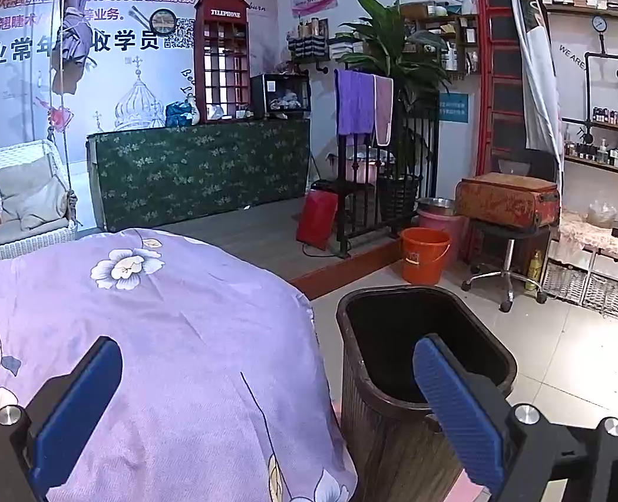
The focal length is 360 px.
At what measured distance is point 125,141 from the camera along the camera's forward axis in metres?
2.252

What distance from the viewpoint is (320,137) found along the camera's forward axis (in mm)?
3248

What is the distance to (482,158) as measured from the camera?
2.037m

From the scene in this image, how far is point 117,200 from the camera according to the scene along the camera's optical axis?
2313 millimetres

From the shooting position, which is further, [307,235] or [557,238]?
[307,235]

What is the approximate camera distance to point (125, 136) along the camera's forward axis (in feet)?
7.365

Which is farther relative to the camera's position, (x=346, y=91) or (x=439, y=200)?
(x=439, y=200)

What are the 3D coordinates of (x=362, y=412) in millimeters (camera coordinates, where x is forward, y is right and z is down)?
(396, 66, 190)

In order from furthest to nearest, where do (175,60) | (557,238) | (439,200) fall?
(175,60) → (439,200) → (557,238)

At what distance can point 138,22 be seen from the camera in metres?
2.374

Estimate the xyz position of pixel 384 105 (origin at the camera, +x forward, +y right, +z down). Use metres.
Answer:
(1.877, 0.432, -0.801)

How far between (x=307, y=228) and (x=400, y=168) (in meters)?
0.783

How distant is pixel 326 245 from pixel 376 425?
175.8cm

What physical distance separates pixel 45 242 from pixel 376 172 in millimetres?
1771

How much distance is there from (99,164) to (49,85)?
87.5 centimetres

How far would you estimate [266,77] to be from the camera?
300.4cm

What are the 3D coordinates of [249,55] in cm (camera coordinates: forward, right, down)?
(314.4, -54.4, -190.9)

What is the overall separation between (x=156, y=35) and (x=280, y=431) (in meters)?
3.249

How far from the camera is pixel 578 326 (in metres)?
1.428

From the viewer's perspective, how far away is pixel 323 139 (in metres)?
3.224

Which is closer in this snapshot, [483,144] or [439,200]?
[483,144]

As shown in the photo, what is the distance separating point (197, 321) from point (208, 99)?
299.9 centimetres

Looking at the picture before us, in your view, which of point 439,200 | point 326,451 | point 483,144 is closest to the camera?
point 326,451
